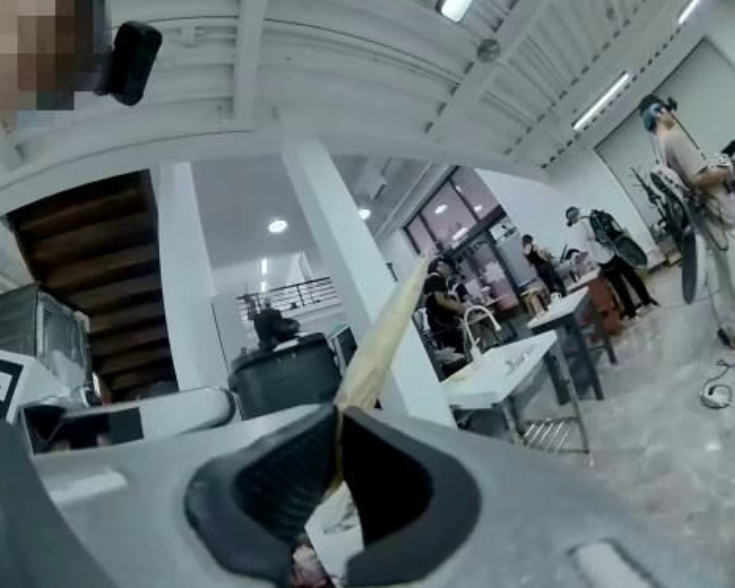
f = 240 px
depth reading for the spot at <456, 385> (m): 1.18
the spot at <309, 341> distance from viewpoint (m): 1.22
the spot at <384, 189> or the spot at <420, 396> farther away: spot at <384, 189>
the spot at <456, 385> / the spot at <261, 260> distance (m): 6.48
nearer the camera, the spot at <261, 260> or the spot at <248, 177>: spot at <248, 177>
